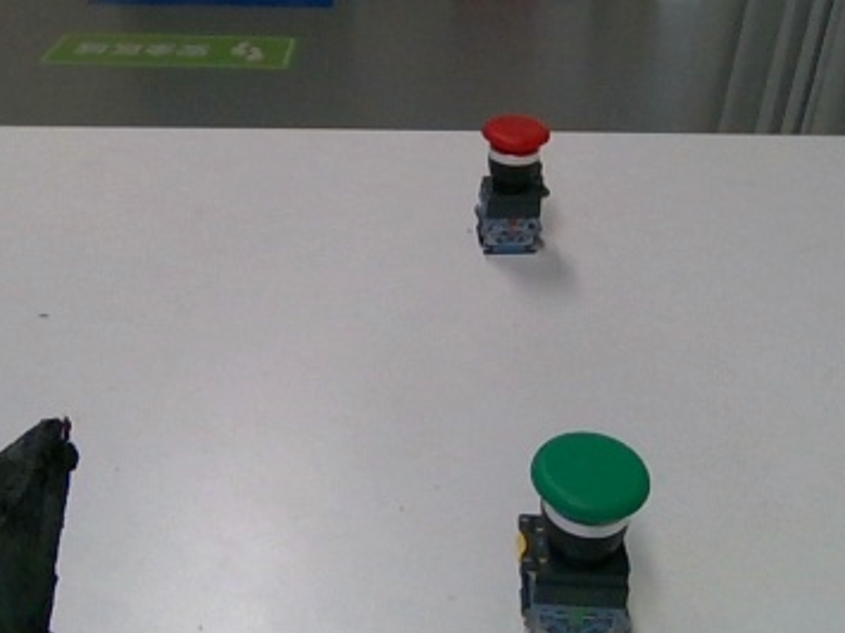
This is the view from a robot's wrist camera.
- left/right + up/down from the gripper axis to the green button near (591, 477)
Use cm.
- Right 6.0 cm, down 14.1 cm.
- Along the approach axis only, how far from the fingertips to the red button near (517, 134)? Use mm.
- 414 mm.
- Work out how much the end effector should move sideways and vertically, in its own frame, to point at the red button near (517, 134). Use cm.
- Right 7.3 cm, down 14.5 cm.
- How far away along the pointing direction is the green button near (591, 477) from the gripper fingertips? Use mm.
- 142 mm.
